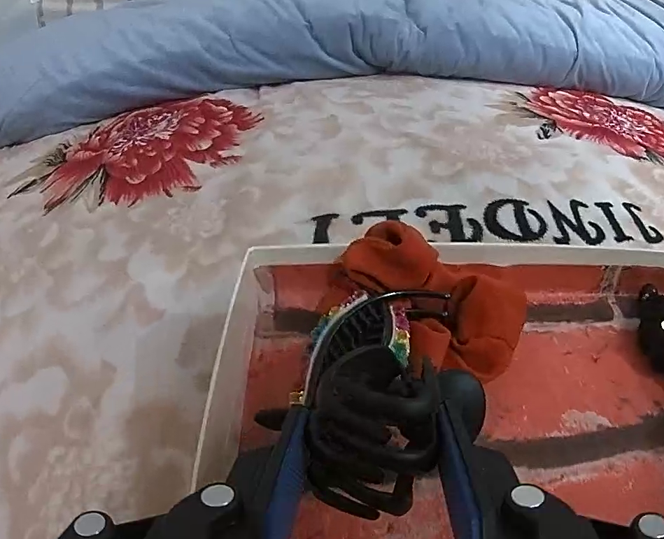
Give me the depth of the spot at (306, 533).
around 13.7 centimeters
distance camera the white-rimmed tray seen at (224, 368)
around 16.7 centimeters
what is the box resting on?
It's on a bed covered with beige floral fabric.
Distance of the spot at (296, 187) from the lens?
around 32.9 centimeters
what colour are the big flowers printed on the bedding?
Red
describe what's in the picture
A gripper is over a shallow box holding a black claw clip, a clip with multicoloured gems and a rust-coloured scrunchie, with floral fabric and a blue quilt behind.
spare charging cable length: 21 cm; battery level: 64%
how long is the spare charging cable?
The spare charging cable is 21 cm long.
